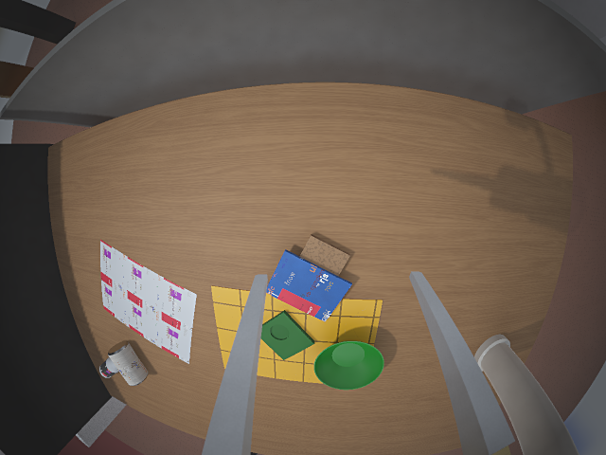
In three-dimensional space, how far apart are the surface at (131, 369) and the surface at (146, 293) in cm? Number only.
24.4
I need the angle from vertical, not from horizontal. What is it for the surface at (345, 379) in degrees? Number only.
41
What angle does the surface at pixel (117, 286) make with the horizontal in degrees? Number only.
0
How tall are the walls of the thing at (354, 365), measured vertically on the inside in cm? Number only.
3.4
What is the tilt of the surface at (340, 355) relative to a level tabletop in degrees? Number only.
0
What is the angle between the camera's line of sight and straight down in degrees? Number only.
13
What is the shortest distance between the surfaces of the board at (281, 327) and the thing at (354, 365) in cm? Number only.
2.3
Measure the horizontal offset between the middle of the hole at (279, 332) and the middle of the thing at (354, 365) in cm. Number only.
13.5
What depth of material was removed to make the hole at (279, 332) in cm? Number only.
0.3
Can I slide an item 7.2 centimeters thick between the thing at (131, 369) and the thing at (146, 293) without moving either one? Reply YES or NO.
NO
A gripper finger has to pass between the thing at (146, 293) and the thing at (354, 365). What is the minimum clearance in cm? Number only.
24.7
